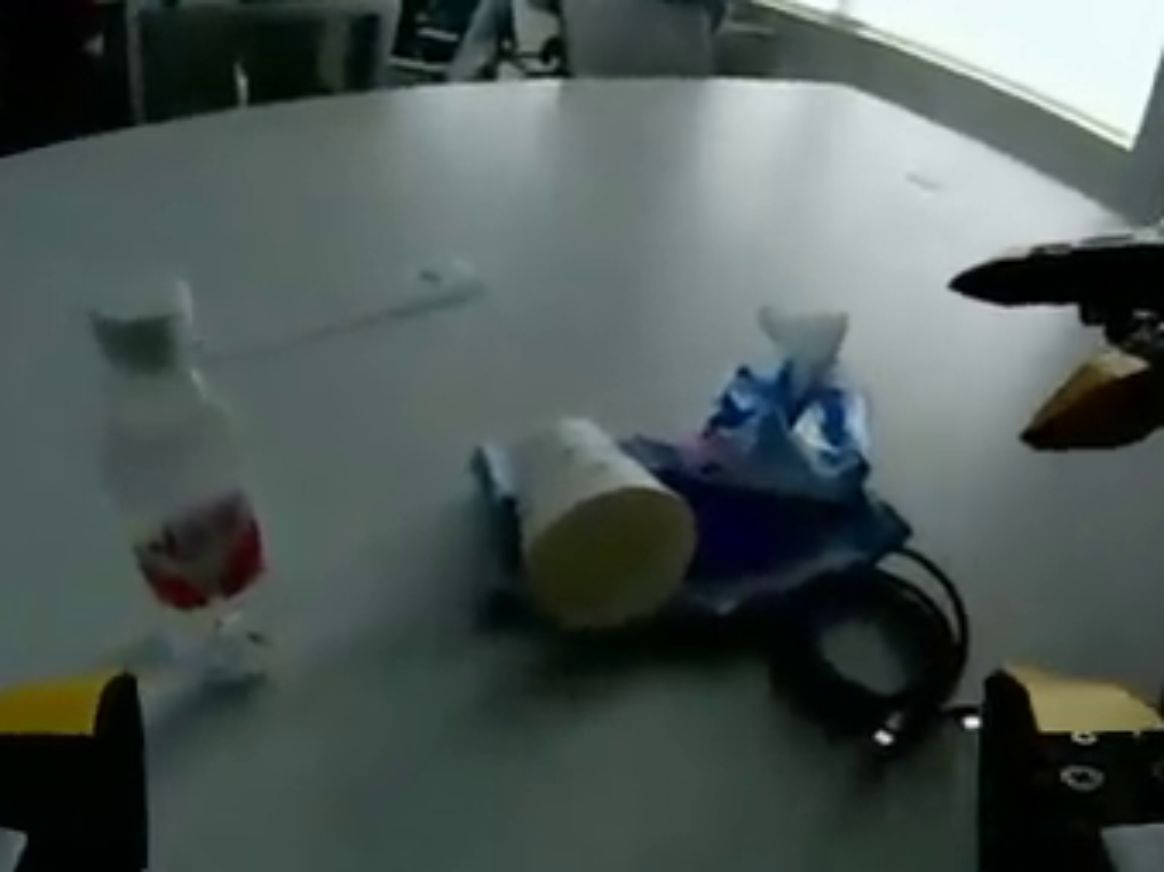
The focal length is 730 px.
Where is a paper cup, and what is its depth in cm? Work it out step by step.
Pixel: (606, 533)
Edges: (525, 531), (688, 511)
Span in pixels = √((688 − 525)² + (531 − 511)²) = 164 px
Actual span ≈ 6.4 cm
Depth = focal length × actual span ÷ span in pixels = 730 × 6.4 ÷ 164 = 28.5 cm
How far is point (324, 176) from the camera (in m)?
0.647
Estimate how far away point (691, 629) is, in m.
0.297
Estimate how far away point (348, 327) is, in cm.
45.0
